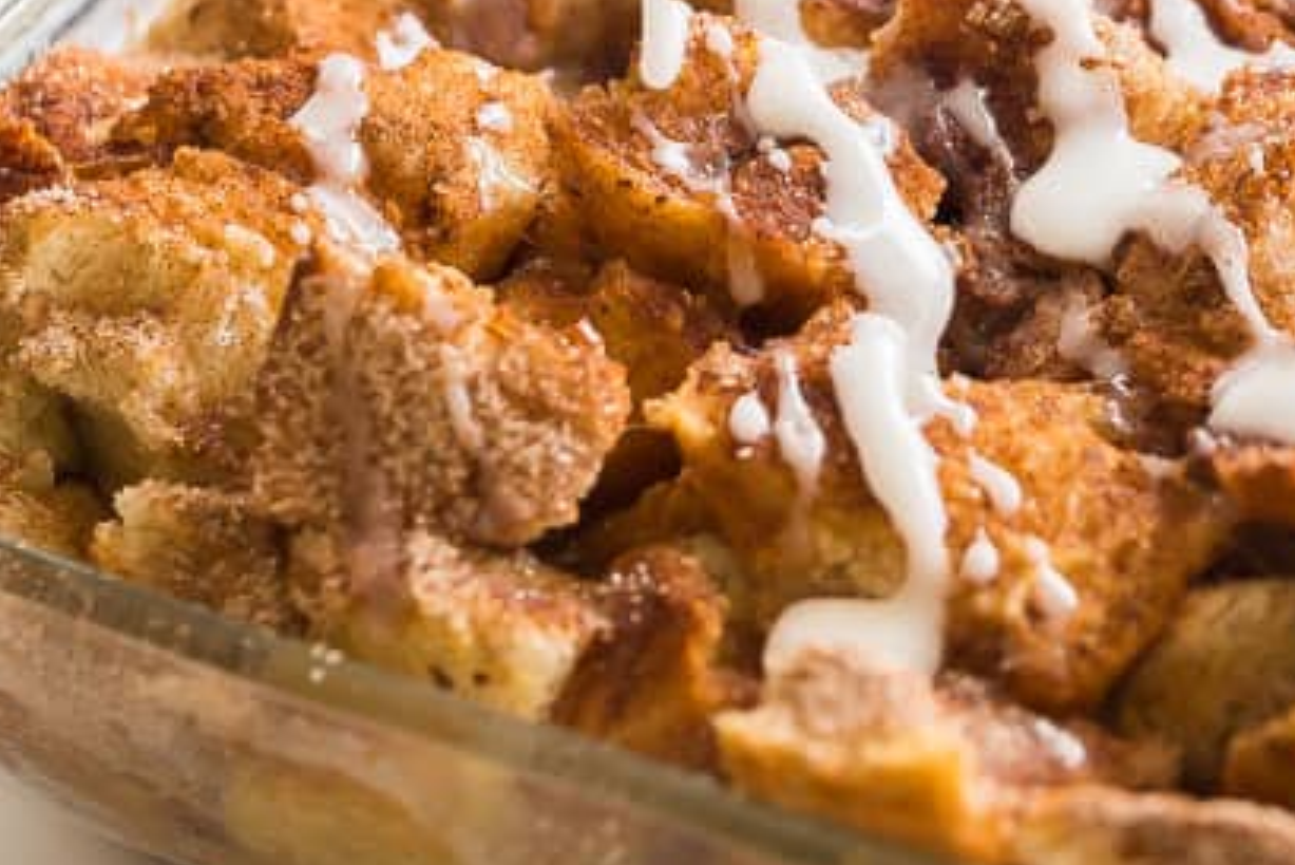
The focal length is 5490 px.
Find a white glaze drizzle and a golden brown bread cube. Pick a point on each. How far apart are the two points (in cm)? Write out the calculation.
White glaze drizzle: pixel (878, 264), depth ~ 48.4 cm
Golden brown bread cube: pixel (1002, 511), depth ~ 45.9 cm
Offset in the image plane ~ 2.1 cm
Depth offset = 48.4 - 45.9 = 2.5 cm
Distance = sqrt(offset in the image plane**2 + depth offset**2) = sqrt(2.1**2 + 2.5**2) = 3.3 cm
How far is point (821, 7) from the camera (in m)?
0.516
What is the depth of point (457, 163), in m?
0.495
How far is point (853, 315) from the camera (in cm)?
47.9
